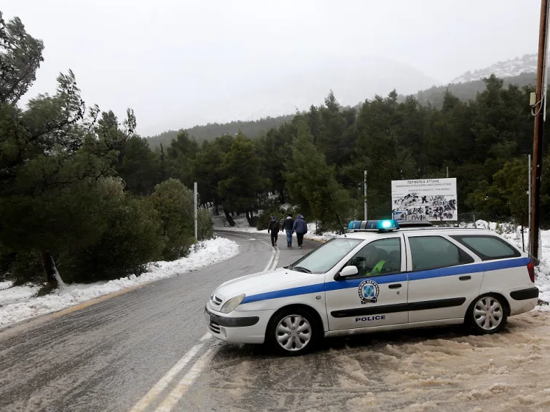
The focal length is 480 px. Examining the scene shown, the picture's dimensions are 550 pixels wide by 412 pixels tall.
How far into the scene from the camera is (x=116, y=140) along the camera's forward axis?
13.8 m

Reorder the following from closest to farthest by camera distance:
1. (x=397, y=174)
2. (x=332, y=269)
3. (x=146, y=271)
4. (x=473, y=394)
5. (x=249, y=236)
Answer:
1. (x=473, y=394)
2. (x=332, y=269)
3. (x=146, y=271)
4. (x=397, y=174)
5. (x=249, y=236)

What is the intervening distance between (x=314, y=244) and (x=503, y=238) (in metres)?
22.9

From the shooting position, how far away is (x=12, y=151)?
11234mm

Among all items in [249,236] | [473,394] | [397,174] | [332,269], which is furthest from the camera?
[249,236]

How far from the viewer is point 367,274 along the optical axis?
631 cm

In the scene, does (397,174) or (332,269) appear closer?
(332,269)

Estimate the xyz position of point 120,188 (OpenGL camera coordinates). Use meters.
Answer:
(-7.16, 0.80, -21.93)

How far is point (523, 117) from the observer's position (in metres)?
50.6

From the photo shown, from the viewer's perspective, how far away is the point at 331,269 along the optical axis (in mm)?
6251

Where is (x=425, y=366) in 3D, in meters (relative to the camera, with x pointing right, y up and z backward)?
(1.69, -1.80, -5.41)

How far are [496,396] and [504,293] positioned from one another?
2692mm

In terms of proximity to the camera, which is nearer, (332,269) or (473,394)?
(473,394)

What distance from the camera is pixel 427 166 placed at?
178ft

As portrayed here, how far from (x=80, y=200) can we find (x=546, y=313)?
10460 mm

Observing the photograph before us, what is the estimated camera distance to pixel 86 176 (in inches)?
494

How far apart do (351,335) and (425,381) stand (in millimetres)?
1781

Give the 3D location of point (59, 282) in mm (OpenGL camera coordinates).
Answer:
(-6045, -2155, -13232)

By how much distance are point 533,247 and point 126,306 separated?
965 cm

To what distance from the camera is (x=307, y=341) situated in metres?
5.95

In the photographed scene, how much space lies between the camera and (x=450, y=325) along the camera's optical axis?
6918 mm

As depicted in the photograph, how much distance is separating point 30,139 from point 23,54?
2.82 m

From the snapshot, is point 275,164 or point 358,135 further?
point 275,164
